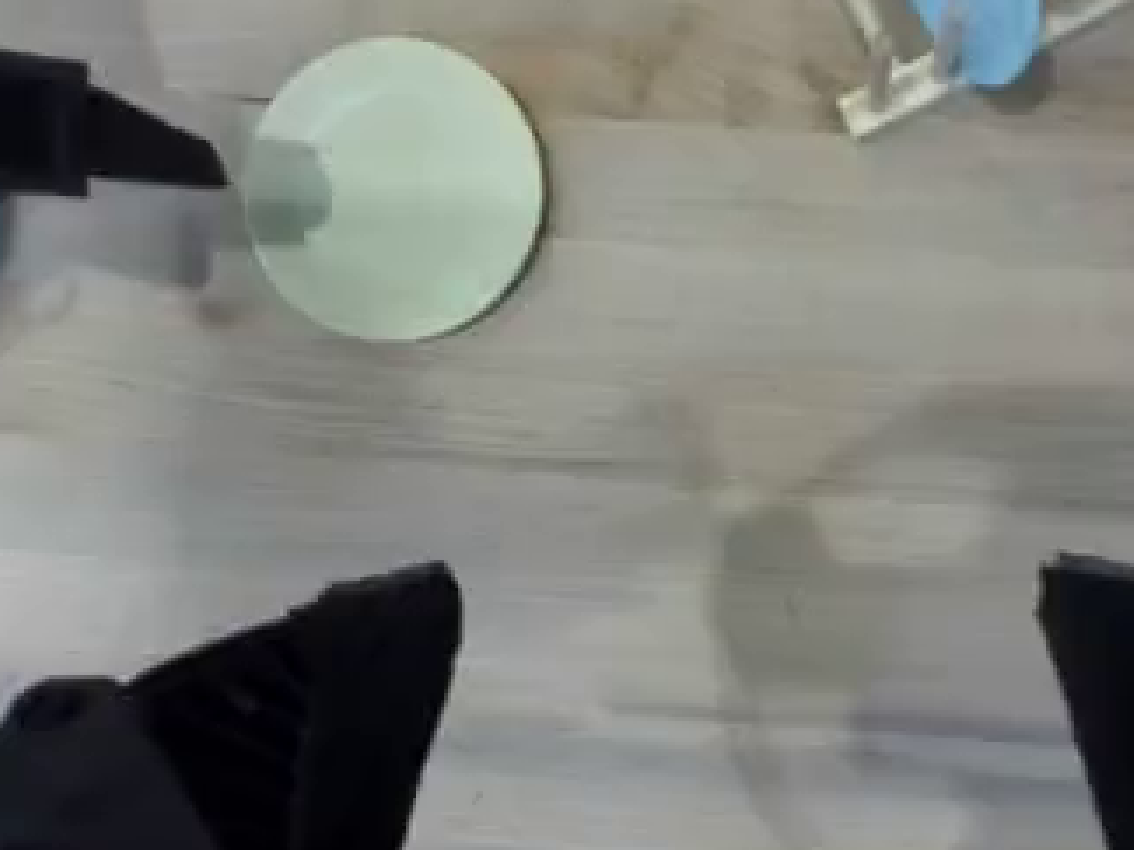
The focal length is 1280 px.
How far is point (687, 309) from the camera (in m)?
0.488
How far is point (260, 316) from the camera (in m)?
0.497
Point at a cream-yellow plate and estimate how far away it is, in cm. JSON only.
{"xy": [393, 173], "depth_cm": 49.3}
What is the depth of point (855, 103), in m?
0.468
